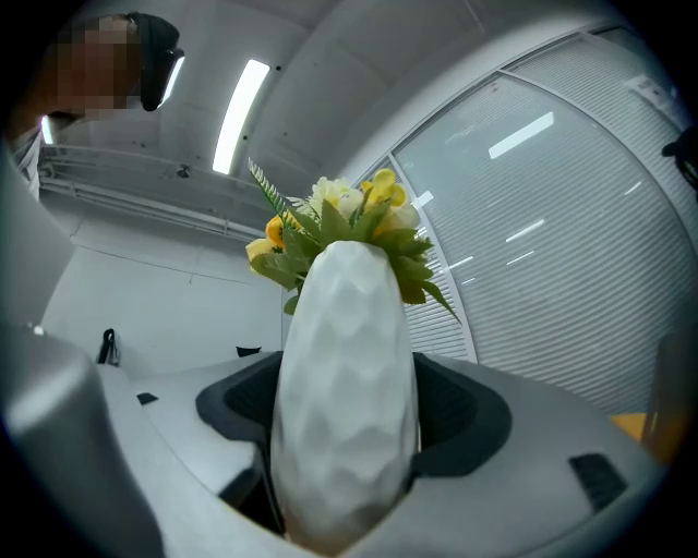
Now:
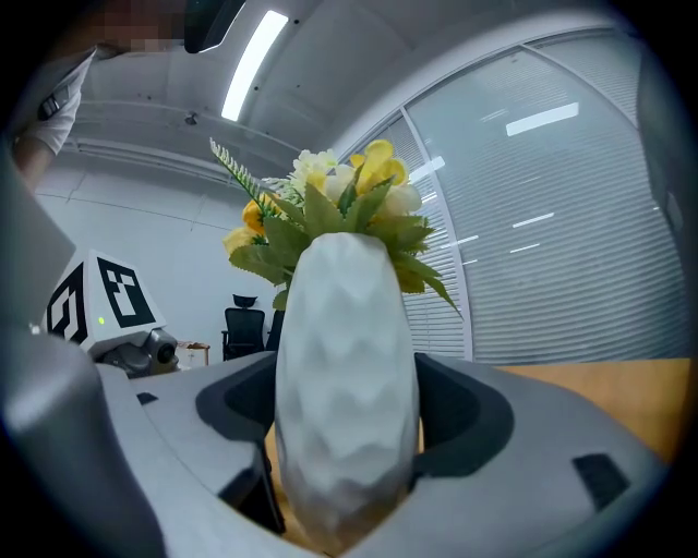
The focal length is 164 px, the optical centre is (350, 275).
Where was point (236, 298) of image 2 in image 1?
[239, 349]
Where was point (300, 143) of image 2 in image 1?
[291, 191]
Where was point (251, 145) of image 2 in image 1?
[245, 195]
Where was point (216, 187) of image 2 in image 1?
[213, 237]
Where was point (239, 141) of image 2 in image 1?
[232, 192]
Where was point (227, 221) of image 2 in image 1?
[226, 271]
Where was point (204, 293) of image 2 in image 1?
[207, 347]
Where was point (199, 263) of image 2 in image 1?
[199, 316]
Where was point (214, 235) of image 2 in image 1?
[213, 287]
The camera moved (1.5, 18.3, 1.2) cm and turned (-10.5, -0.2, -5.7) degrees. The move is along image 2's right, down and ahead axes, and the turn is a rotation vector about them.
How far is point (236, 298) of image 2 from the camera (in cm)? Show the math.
Match in image 1: (239, 349)
Lens distortion: too large to triangulate
Depth by eye ≈ 193.0 cm
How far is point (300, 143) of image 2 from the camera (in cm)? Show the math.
Match in image 1: (291, 191)
Lens distortion: too large to triangulate
Depth by eye ≈ 223.2 cm
